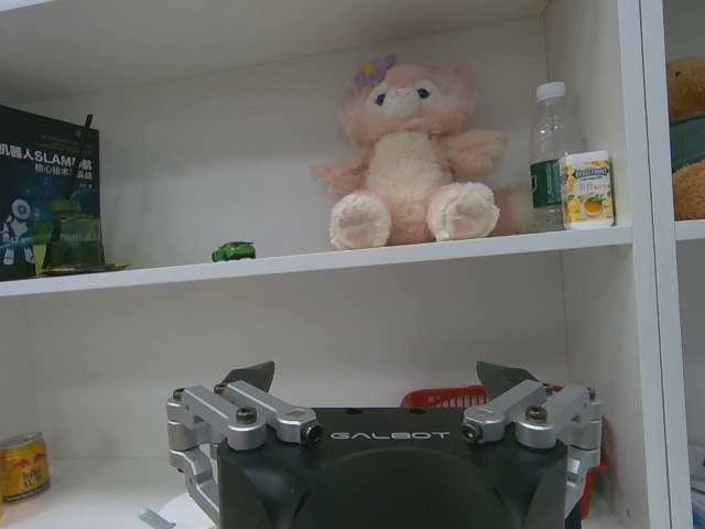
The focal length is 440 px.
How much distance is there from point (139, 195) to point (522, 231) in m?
0.643

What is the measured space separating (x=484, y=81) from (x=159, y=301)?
0.654m

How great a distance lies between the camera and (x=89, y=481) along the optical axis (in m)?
0.723

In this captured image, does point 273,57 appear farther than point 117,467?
No

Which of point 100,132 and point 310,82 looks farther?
point 100,132

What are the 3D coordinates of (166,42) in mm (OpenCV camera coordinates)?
(-268, -325, 618)

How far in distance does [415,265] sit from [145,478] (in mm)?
570

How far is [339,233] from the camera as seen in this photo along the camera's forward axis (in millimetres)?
486

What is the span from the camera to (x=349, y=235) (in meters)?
0.484

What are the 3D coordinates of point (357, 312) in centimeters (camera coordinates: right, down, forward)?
(0.6, 7.1, 70.6)

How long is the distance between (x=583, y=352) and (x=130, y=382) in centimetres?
75.6

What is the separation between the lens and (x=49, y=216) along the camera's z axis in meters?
0.689

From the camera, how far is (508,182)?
2.105 ft

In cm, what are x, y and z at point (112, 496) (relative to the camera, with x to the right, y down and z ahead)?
(-37.4, 35.4, 66.6)

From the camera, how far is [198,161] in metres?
0.742

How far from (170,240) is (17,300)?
327mm

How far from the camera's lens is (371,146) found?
0.592 meters

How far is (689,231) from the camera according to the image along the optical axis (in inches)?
16.01

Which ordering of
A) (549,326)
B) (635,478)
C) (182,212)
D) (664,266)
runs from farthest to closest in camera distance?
(182,212), (549,326), (635,478), (664,266)

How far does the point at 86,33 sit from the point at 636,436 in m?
0.826

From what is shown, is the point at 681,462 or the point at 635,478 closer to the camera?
the point at 681,462

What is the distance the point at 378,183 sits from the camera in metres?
0.554

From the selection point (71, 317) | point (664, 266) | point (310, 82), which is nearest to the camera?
point (664, 266)
